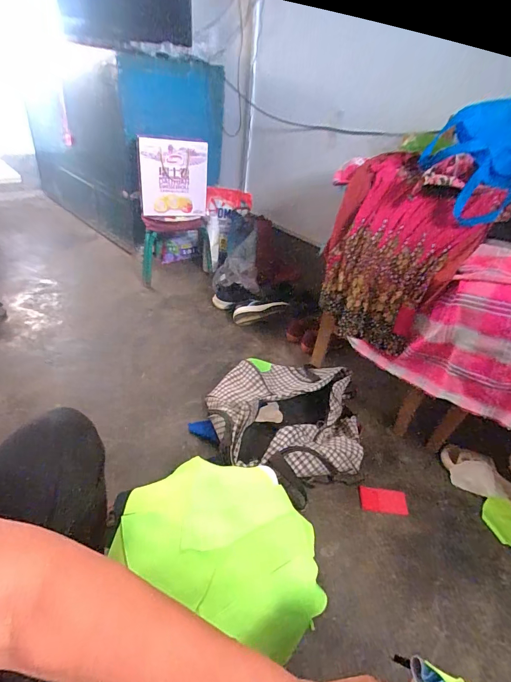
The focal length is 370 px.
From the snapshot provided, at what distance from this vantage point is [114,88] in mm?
1633

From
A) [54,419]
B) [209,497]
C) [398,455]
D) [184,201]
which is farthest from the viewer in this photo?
[184,201]

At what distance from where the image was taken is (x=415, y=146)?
1.101 m

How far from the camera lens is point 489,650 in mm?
767

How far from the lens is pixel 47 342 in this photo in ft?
4.448

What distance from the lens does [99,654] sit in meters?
0.245

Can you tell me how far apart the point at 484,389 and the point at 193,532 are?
71.5 cm

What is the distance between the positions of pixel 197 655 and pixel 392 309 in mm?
929

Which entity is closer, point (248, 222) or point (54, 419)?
point (54, 419)

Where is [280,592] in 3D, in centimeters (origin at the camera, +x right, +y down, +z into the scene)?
(3.7, 36.8, 53.7)

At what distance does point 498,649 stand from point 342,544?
0.355m

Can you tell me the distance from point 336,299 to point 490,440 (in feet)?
2.052

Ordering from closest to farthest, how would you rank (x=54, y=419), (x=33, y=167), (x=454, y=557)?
(x=54, y=419) → (x=454, y=557) → (x=33, y=167)

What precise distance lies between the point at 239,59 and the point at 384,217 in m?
1.132

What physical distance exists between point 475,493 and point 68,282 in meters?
1.767

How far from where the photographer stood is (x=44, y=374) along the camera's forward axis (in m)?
1.231

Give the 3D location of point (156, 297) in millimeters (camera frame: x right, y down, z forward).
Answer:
(-462, -201, 1711)

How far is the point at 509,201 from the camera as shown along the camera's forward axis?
0.853 metres

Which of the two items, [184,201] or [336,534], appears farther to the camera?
[184,201]

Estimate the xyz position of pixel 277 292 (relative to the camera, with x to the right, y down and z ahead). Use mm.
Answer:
(99, -223, 1683)

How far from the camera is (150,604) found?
10.43 inches

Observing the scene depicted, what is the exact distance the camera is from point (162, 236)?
1805mm

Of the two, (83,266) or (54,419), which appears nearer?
(54,419)
